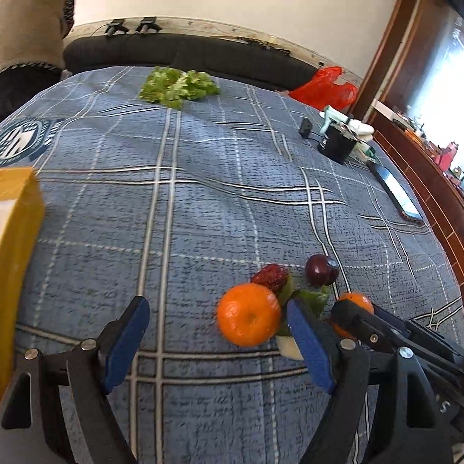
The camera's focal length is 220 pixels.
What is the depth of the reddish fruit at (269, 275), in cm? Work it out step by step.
Real size: about 2.0 cm
Edges: (259, 270), (285, 283)
Size in the image = sqrt((285 - 259)^2 + (283 - 270)^2) = 29 px
Depth = focal length * real size / size in the image = 220 * 2.0 / 29 = 15.2 cm
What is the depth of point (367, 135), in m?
0.31
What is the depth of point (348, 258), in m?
0.19
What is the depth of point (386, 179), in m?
0.32
